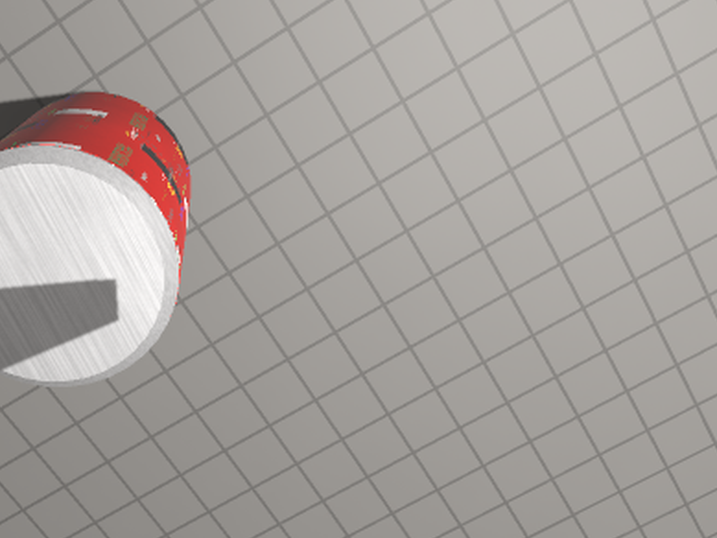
The can located at (61, 244) and point (697, 531): which one is nearer to the camera?
[a] the can located at (61, 244)
[b] point (697, 531)
a
So how far away from us is point (609, 220) in this picture?
[a] 364 mm
[b] 769 mm
a
How far away does point (380, 111) sit from the point where this was shot?
[a] 598 mm
[b] 332 mm
[c] 184 mm
[d] 1077 mm
b
How far into the scene is point (631, 251), counting from the camera?
[a] 371 mm
[b] 673 mm
a
Please give distance of the can located at (61, 244) from point (681, 262).
[a] 418 mm
[b] 998 mm
[c] 646 mm
[d] 270 mm
d
